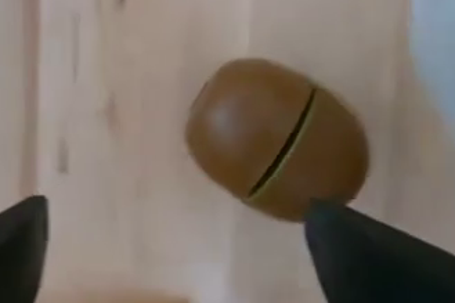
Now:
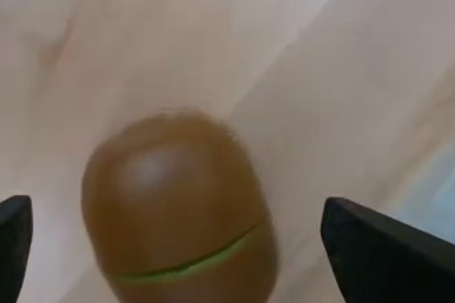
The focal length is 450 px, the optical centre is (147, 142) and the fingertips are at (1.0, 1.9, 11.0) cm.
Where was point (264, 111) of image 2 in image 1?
[271, 34]
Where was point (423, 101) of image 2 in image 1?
out of view
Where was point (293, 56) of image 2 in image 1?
out of view
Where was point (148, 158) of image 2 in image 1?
[216, 110]
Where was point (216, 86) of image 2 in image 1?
[226, 43]
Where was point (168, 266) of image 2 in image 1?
[271, 162]
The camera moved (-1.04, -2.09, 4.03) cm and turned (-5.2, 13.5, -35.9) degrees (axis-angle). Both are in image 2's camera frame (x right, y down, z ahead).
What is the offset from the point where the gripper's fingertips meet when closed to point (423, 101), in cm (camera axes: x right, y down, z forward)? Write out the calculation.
Same point in image 1: out of view, so can't triangulate
Depth by eye ≈ 14.5 cm
Right of the camera = (x - centre x) · depth / focal length = (423 - 147) · 14.5 / 450 = 8.9 cm
Down from the camera = (y - centre y) · depth / focal length = (101 - 142) · 14.5 / 450 = -1.3 cm
Offset = (right, down, depth) - fingertips = (8.9, -1.3, 14.5) - (1.0, 1.9, 11.0) = (7.9, -3.2, 3.5) cm
Between the fingers? no
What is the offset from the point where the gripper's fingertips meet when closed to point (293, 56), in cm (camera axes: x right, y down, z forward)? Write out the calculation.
Same point in image 1: out of view, so can't triangulate
Depth by eye ≈ 14.0 cm
Right of the camera = (x - centre x) · depth / focal length = (293 - 147) · 14.0 / 450 = 4.5 cm
Down from the camera = (y - centre y) · depth / focal length = (56 - 142) · 14.0 / 450 = -2.7 cm
Offset = (right, down, depth) - fingertips = (4.5, -2.7, 14.0) - (1.0, 1.9, 11.0) = (3.5, -4.6, 3.0) cm
Between the fingers? no
